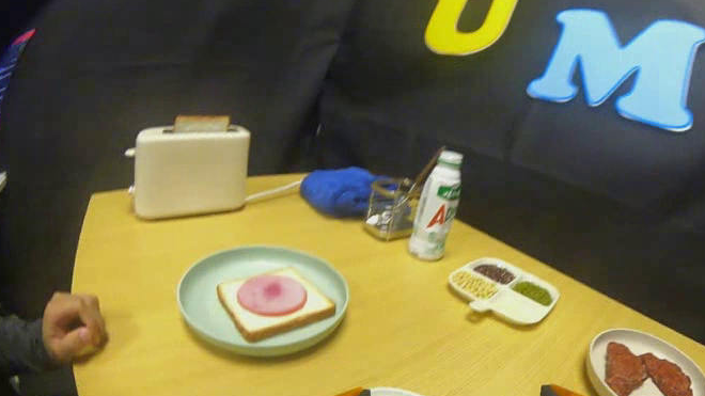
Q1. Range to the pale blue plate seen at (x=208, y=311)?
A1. The depth is 33.9 centimeters.

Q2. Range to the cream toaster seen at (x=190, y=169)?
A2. The depth is 58.1 centimeters.

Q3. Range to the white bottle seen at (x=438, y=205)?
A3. The depth is 52.8 centimeters.

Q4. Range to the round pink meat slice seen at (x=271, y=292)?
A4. The depth is 36.7 centimeters.

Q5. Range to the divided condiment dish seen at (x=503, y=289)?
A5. The depth is 44.1 centimeters.

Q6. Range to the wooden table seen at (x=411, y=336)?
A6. The depth is 34.0 centimeters.

